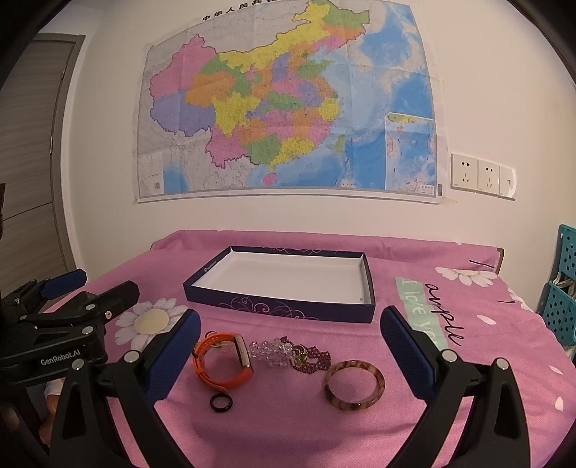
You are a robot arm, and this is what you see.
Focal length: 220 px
Which would the camera see as farther away: the empty navy box at x=281, y=306 or the spot at x=143, y=371? Format: JSON

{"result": "empty navy box at x=281, y=306"}

How far from the camera would you say the spot at x=359, y=400 is (centimetres)? Format: JSON

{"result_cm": 17.0}

Range to the spot at x=144, y=217 (centimetres)? Format: JSON

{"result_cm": 66.7}

